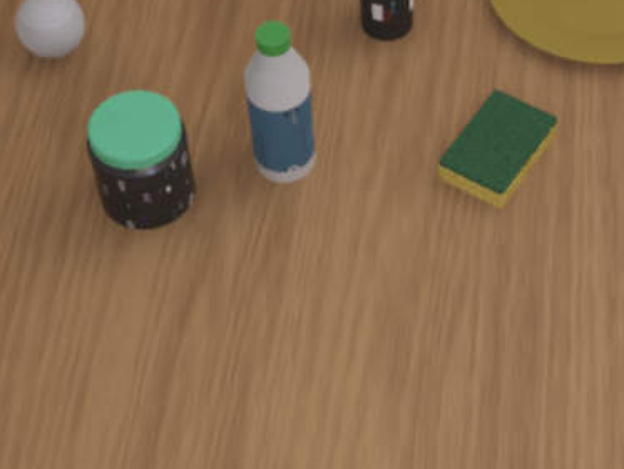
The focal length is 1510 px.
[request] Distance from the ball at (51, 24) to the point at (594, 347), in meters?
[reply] 0.60
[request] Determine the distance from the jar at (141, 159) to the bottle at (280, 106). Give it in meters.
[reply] 0.13
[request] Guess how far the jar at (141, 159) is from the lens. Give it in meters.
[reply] 1.30
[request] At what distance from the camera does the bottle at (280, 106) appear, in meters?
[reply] 1.32
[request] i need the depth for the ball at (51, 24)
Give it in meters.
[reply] 1.46
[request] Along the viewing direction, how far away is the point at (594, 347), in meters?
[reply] 1.28
